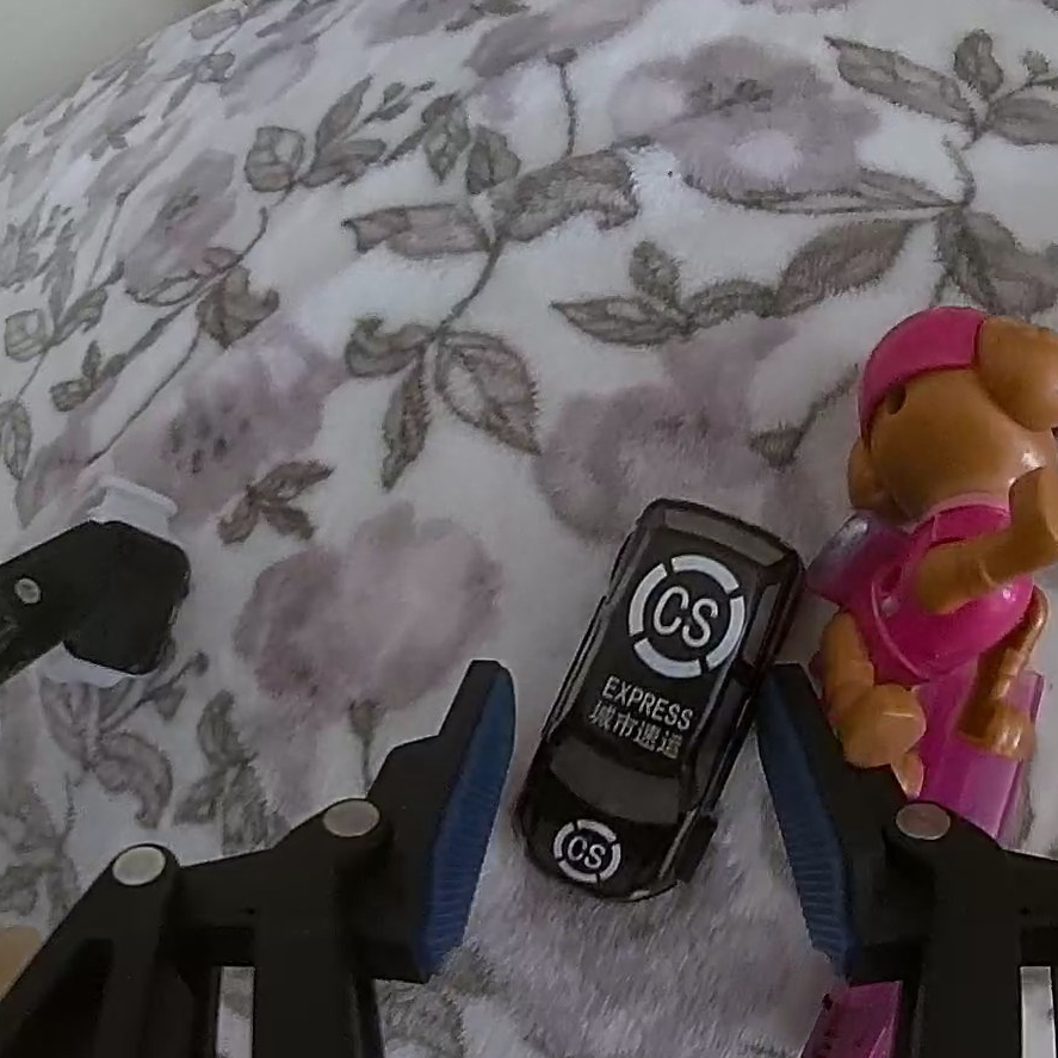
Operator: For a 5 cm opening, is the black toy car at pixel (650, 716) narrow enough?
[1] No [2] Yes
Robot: [2] Yes
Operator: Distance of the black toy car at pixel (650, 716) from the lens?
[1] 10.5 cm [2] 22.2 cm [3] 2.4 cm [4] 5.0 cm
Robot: [1] 10.5 cm
